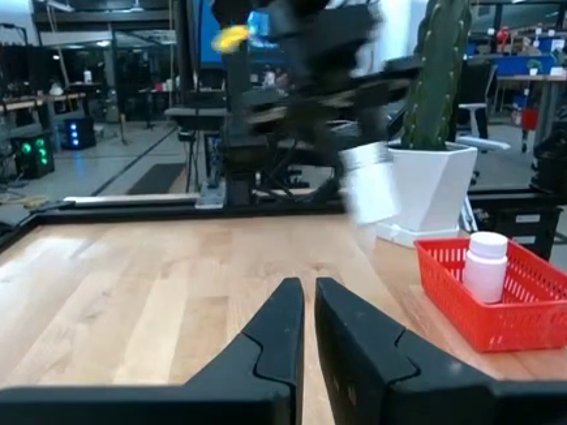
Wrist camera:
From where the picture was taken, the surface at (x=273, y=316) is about 3.2 inches away.
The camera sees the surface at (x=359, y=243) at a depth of 25.4 inches.
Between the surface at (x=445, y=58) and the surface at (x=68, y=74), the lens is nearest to the surface at (x=445, y=58).
